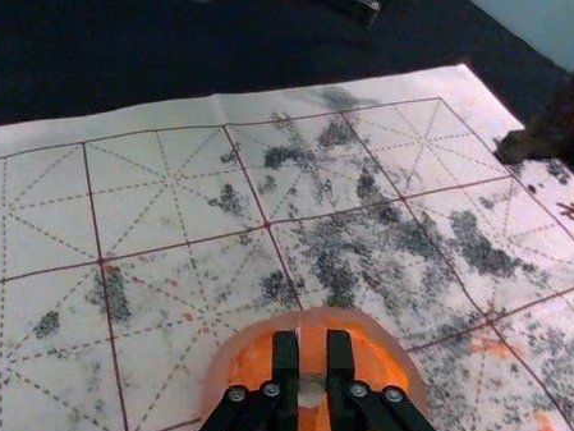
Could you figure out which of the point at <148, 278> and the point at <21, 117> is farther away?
I'd go with the point at <21, 117>.

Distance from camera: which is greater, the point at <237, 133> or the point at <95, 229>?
The point at <237, 133> is deeper.

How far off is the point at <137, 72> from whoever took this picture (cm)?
About 40.4 cm from the camera.

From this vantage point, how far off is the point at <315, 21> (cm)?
Its depth is about 50.2 cm.

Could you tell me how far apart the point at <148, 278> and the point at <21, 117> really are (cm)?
I get 17.1 cm.

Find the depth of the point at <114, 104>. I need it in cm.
Somewhere near 37.5 cm.

